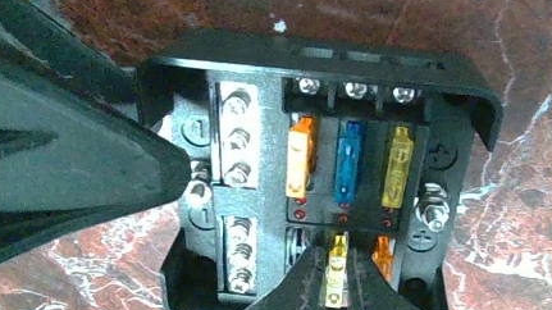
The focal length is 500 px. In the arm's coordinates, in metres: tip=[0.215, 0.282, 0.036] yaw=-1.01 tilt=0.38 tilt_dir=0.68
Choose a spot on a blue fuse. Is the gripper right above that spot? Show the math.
Blue fuse: at (350, 147)
Where the gripper would land: (321, 257)
Error right in the image: about 0.009 m
Error up in the image: about 0.037 m
Image right, in the arm's axes = (cos(yaw), sin(yaw)) = (cos(-1.01), sin(-1.01)) = (0.532, -0.847)
Image up, in the arm's axes = (-sin(yaw), cos(yaw)) = (0.847, 0.532)
Move = error right * image right + error up * image up = 0.009 * (0.532, -0.847) + 0.037 * (0.847, 0.532) = (0.036, 0.012) m
Goal = tip + move = (0.215, 0.282) + (0.036, 0.012) = (0.251, 0.294) m
Length of the move = sqrt(0.036^2 + 0.012^2) = 0.038 m
Lined up (within 0.02 m)? 0.038 >= 0.02, so no
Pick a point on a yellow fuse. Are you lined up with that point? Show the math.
Yellow fuse: at (401, 146)
Where the gripper would land: (321, 257)
Error right in the image: about 0.022 m
Error up in the image: about 0.038 m
Image right, in the arm's axes = (cos(yaw), sin(yaw)) = (cos(-1.01), sin(-1.01)) = (0.532, -0.847)
Image up, in the arm's axes = (-sin(yaw), cos(yaw)) = (0.847, 0.532)
Move = error right * image right + error up * image up = 0.022 * (0.532, -0.847) + 0.038 * (0.847, 0.532) = (0.044, 0.002) m
Goal = tip + move = (0.215, 0.282) + (0.044, 0.002) = (0.259, 0.284) m
Length of the move = sqrt(0.044^2 + 0.002^2) = 0.044 m
Lined up (within 0.02 m)? 0.044 >= 0.02, so no
